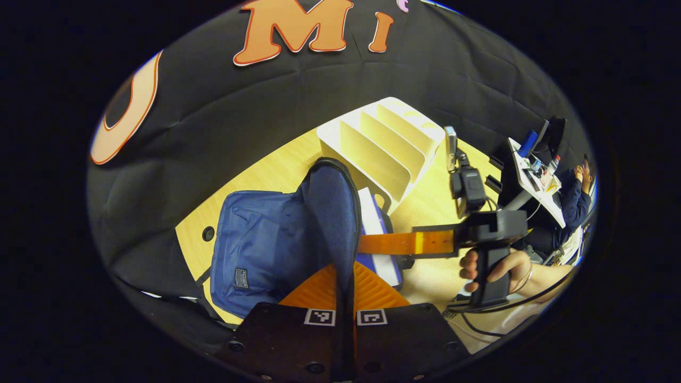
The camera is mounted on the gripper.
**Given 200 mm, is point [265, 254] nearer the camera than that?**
No.

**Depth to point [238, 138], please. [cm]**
41.9 cm.

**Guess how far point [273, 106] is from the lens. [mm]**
425 mm.

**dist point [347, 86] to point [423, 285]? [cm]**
76.6 cm.

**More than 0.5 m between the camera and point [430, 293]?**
No.

